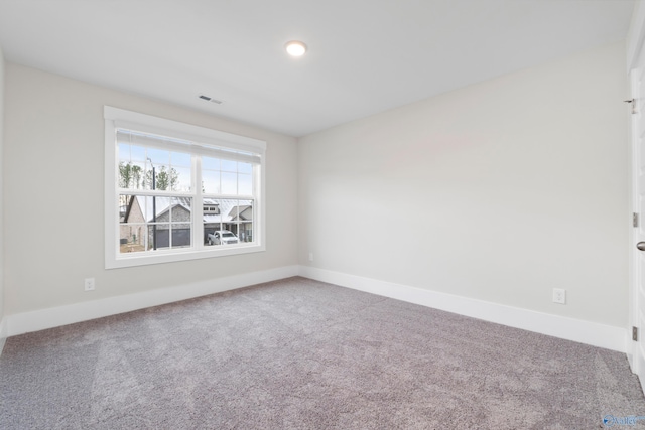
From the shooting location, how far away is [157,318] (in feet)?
9.48

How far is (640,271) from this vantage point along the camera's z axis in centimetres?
179

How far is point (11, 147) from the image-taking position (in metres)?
2.49

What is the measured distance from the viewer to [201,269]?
12.2ft

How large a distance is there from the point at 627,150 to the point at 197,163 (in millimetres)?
4253

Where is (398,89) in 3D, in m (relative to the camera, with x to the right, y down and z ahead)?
(0.81, -1.34, 3.03)

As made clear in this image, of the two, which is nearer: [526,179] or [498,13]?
[498,13]

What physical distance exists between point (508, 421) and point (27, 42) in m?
4.10

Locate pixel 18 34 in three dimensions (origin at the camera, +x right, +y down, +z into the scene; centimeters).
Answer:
(-225, -134, 211)

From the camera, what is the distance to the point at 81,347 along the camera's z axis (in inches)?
89.1

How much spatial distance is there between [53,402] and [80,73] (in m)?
2.72

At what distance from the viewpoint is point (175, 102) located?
11.0 feet

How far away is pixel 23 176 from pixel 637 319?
16.1 ft

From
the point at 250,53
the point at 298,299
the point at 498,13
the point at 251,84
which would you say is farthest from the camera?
the point at 298,299

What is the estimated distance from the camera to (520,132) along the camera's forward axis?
8.61 feet

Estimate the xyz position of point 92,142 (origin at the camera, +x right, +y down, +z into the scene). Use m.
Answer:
(-2.35, -0.74, 2.90)

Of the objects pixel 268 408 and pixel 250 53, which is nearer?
pixel 268 408

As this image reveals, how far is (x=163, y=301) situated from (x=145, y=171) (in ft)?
5.07

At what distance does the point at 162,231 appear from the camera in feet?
11.5

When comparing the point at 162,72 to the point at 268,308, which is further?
the point at 268,308

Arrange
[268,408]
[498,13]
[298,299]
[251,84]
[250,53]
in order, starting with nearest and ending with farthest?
1. [268,408]
2. [498,13]
3. [250,53]
4. [251,84]
5. [298,299]

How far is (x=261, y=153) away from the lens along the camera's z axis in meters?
4.35

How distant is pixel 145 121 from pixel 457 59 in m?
3.26
